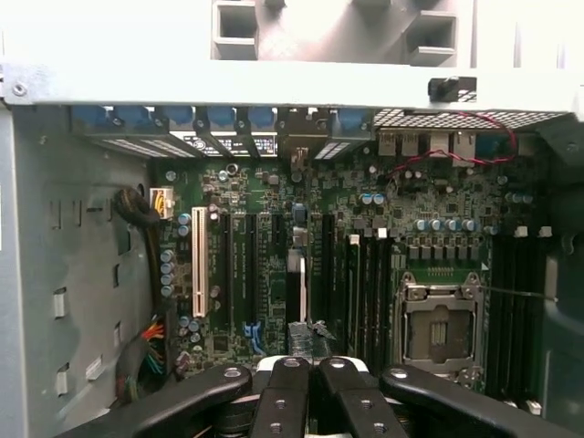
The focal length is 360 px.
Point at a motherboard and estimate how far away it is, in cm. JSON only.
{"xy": [402, 268], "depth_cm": 29.7}
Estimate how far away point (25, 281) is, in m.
0.148
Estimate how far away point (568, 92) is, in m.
0.142
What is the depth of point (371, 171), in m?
0.279
